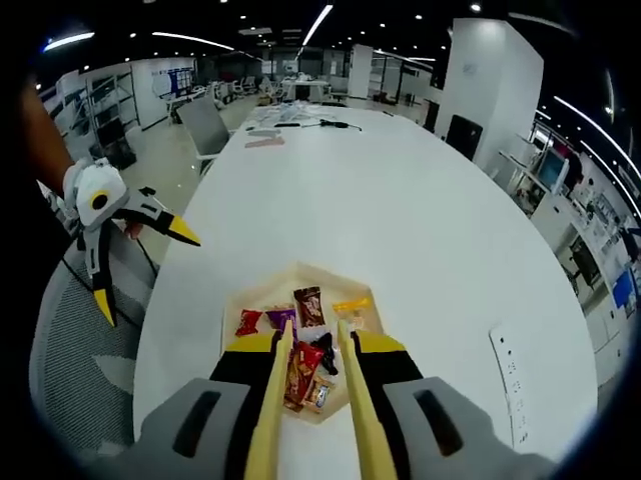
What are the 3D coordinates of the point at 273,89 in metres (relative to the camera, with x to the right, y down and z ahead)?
(-1.215, -4.231, 4.709)

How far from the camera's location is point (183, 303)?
27.5cm

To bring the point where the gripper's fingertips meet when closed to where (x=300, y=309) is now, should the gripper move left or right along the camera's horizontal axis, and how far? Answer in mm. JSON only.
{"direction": "left", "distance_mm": 34}

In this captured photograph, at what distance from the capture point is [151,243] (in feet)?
4.776

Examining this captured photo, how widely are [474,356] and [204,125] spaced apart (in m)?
1.638

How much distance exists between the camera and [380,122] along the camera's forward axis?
1.115 m

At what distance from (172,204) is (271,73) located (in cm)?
545.5

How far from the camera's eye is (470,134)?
1782 millimetres

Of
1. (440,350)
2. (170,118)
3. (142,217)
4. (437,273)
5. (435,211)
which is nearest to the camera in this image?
(142,217)

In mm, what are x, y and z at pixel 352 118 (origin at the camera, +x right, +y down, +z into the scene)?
(208, -739, 1112)

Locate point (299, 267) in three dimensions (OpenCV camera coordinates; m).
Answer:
(-0.026, 0.039, 0.306)

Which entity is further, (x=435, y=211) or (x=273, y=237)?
(x=435, y=211)

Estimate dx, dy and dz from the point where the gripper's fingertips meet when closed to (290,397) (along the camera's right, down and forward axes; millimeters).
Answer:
(-41, 122, 62)

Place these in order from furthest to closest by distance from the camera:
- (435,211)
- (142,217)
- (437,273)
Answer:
(435,211) > (437,273) > (142,217)

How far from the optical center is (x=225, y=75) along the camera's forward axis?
4619mm

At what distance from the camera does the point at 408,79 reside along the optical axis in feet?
13.961

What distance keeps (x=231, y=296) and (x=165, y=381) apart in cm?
17.4

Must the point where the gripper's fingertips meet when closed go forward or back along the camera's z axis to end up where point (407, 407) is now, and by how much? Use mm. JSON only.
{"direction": "back", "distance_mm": 82}

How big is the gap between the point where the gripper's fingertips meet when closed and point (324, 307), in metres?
0.156

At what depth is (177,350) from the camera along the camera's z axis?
221 mm

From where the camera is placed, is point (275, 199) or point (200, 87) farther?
point (200, 87)

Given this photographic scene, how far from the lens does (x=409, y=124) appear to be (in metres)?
1.224

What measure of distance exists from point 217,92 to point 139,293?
22.596ft

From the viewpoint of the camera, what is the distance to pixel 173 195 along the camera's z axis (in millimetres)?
1942

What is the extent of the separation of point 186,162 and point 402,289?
127.79 inches

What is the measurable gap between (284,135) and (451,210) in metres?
0.683

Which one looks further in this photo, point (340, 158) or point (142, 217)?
point (340, 158)
